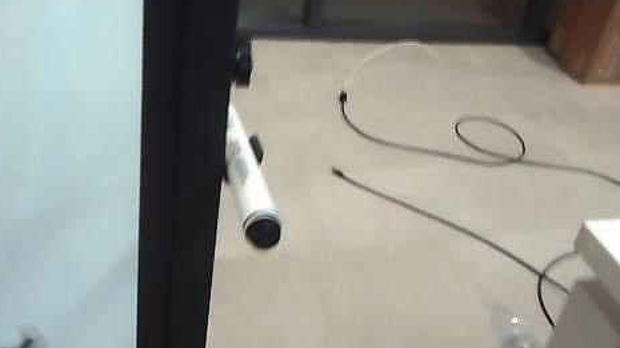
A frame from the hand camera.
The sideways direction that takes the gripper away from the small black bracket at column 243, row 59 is right.
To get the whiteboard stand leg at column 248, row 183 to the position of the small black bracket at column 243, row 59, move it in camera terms 0.3 centimetres to the left, 5.5 centimetres up and 0.1 centimetres forward.
